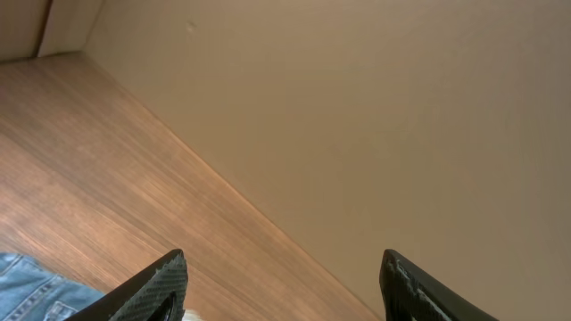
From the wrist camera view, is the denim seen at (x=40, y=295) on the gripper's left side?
yes
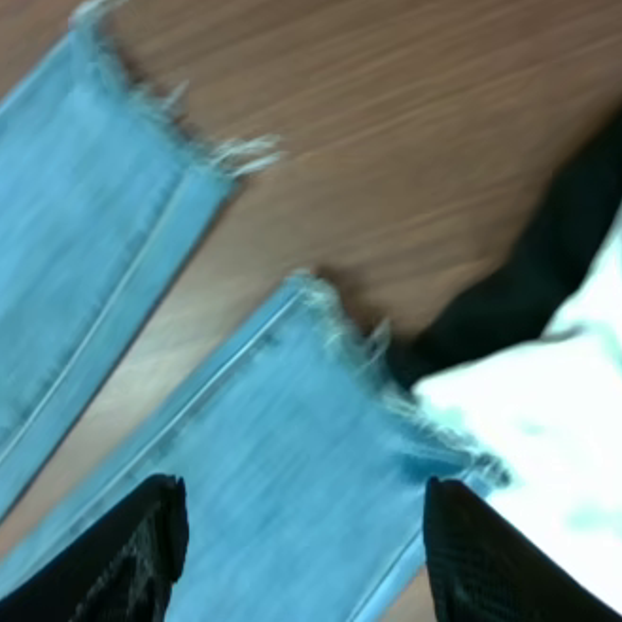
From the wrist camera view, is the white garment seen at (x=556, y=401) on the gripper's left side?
no
